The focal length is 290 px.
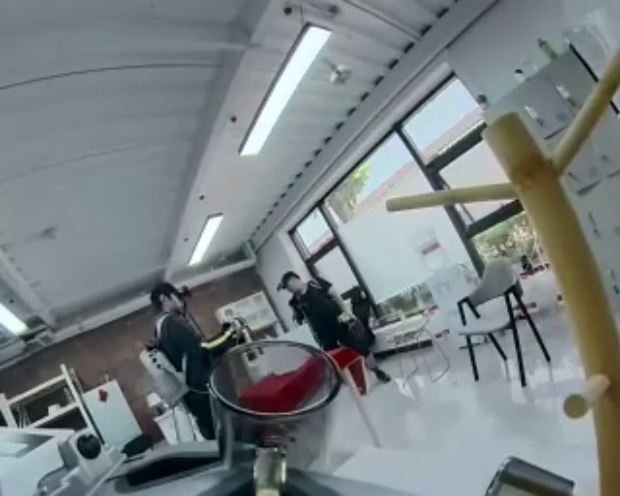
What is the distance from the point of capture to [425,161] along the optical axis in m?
3.46

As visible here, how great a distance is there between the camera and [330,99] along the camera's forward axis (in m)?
3.09

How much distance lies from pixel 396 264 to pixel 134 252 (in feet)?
11.49

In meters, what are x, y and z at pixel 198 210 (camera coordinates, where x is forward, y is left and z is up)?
(3.589, 1.376, 0.516)

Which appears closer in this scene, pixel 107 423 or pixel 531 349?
pixel 531 349

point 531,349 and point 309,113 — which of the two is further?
point 309,113

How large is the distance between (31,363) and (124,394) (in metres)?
1.55

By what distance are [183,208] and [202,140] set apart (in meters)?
0.92

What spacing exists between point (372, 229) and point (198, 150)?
2555 millimetres

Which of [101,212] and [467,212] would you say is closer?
[101,212]

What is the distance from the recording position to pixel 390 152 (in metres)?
3.74

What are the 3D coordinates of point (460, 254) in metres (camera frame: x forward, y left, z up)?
(3.349, -1.750, -0.019)

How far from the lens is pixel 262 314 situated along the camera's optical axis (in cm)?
477.5

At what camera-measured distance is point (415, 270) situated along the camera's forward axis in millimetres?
3841

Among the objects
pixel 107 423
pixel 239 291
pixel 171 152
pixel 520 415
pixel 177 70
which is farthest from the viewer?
pixel 239 291

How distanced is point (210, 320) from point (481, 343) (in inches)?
146.93

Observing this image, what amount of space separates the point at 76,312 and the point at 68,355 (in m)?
0.66

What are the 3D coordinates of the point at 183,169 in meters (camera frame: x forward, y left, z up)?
(2.780, 1.214, 0.817)

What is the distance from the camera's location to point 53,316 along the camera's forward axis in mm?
3141

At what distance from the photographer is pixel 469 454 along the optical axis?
1297mm

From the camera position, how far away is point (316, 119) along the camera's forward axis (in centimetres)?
329.8

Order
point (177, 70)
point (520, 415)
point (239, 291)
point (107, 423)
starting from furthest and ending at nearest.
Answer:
point (239, 291) → point (107, 423) → point (177, 70) → point (520, 415)

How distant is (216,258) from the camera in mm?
4848
